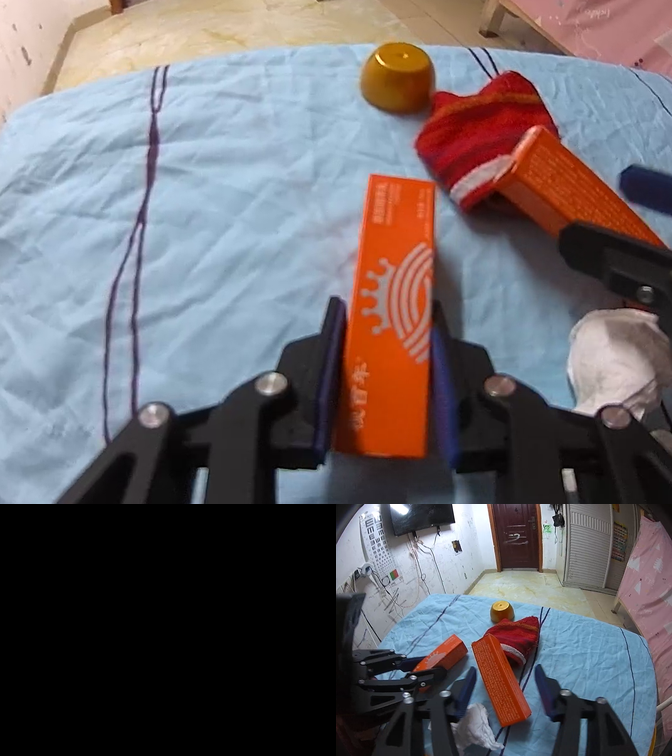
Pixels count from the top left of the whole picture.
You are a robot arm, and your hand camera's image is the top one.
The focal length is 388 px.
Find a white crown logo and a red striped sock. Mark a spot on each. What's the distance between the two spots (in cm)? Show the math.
White crown logo: pixel (382, 298), depth ≈ 10.8 cm
Red striped sock: pixel (479, 141), depth ≈ 16.4 cm
Offset across the image ≈ 7.1 cm
Depth offset = 16.4 - 10.8 = 5.6 cm
Straight-line distance = √(offset across the image² + depth offset²) = √(7.1² + 5.6²) = 9.0 cm
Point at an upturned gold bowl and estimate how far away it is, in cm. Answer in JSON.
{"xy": [398, 78], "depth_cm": 18.3}
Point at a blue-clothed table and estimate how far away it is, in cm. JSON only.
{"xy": [128, 203], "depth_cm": 14.4}
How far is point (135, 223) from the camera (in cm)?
14.0
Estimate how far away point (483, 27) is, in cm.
173.4
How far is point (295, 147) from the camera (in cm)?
17.2
